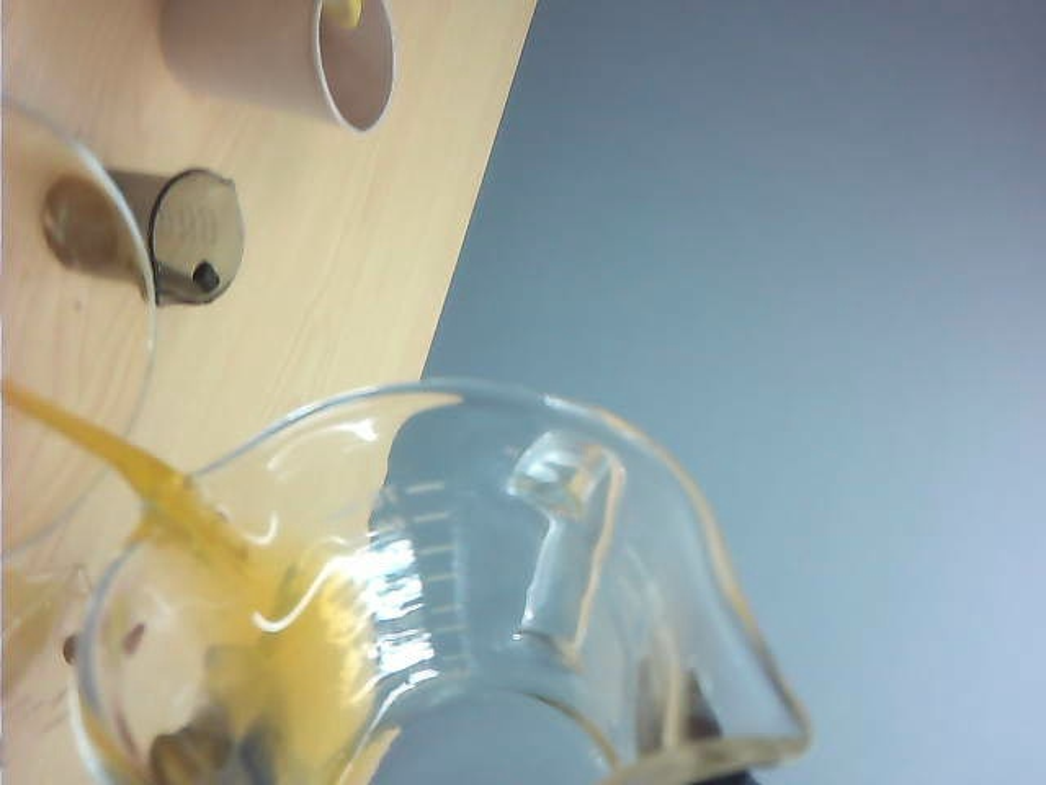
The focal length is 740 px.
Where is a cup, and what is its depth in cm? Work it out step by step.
Position in the image: (273, 53)
Edges: (170, 65), (394, 65)
Size in pixels = 394 − 170 = 224 px
Real size ≈ 10.9 cm
Depth = focal length × real size / size in pixels = 740 × 10.9 / 224 = 36.0 cm
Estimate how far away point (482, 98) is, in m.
0.760
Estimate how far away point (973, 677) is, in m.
0.828
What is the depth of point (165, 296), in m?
0.313
